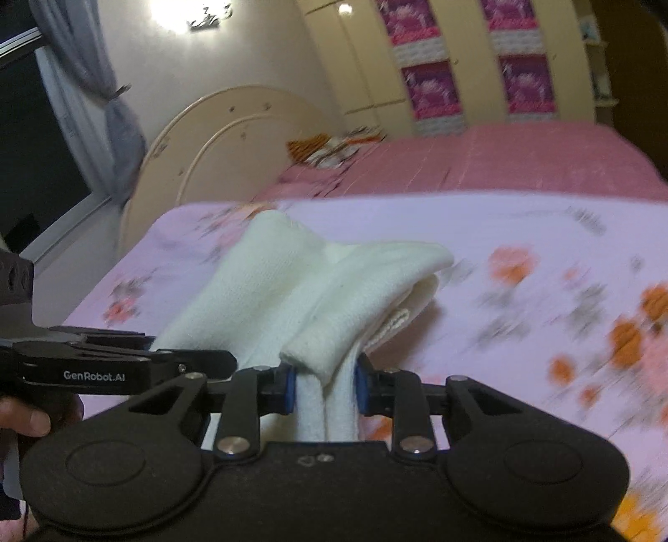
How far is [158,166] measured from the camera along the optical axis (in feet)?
3.65

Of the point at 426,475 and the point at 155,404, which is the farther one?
the point at 155,404

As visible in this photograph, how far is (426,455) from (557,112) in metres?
2.68

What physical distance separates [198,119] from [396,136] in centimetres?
168.6

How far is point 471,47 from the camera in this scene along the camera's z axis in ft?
5.25

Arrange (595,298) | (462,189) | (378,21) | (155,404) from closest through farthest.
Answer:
(155,404) → (595,298) → (462,189) → (378,21)

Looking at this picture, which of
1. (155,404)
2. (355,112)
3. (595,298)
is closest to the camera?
(155,404)

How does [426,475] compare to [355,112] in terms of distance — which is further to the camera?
[355,112]

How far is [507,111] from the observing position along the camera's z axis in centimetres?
180.4

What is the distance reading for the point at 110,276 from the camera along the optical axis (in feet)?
1.83

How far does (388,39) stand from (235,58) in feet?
3.99

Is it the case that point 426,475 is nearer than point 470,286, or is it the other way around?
point 426,475

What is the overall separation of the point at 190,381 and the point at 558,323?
0.26 metres

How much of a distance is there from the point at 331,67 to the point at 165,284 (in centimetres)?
249.4

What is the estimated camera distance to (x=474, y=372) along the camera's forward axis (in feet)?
0.68

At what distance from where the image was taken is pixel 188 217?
25.83 inches

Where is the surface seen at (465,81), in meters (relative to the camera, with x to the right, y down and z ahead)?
(1.033, -1.537, 1.808)

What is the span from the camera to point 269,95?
1.63 m

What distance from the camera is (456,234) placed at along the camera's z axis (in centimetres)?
33.9

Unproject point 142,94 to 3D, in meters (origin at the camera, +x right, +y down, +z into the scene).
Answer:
(-0.847, -0.870, 1.029)

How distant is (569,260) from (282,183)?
5.149ft

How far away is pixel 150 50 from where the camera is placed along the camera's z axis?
0.99m

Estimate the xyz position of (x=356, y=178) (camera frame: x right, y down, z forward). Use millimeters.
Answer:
(140, -534, 1494)
